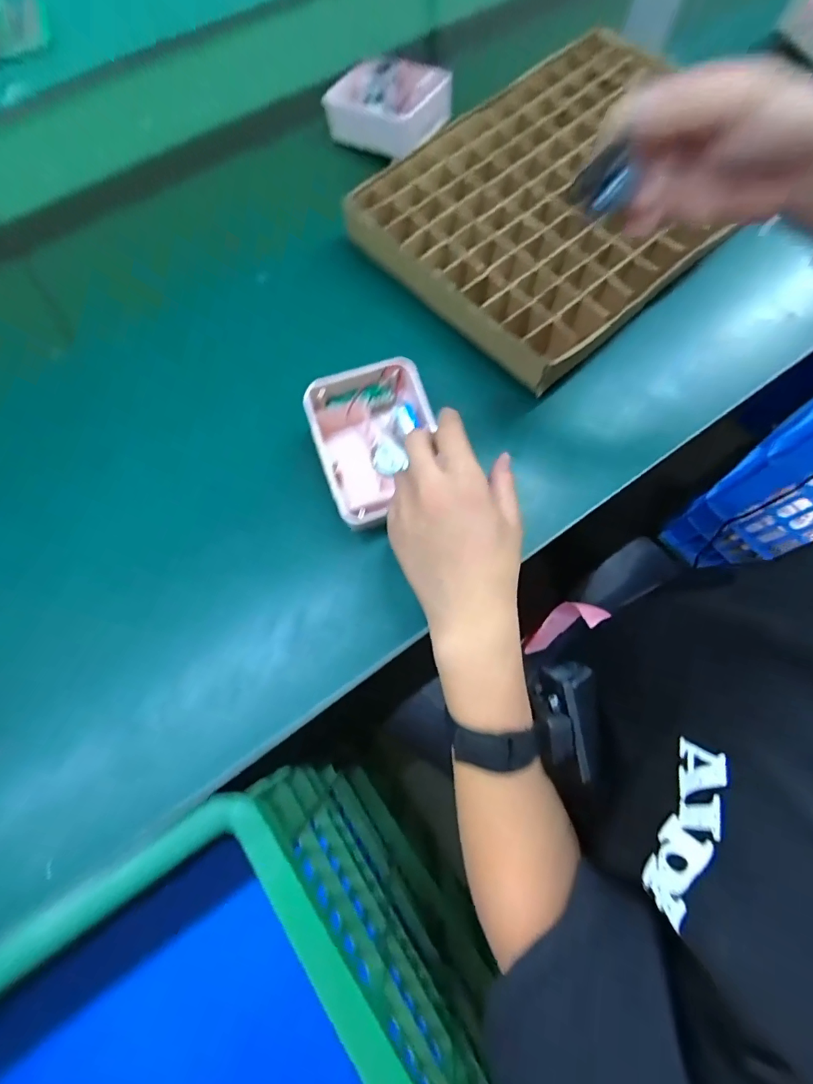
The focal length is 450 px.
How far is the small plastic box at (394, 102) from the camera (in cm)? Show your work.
Endpoints: (321, 103), (451, 103)
Actual size ≈ 15.6 cm
Apparent size = 451 - 321 = 130 px
Depth = focal length × actual size / apparent size = 450 × 15.6 / 130 = 54.0 cm
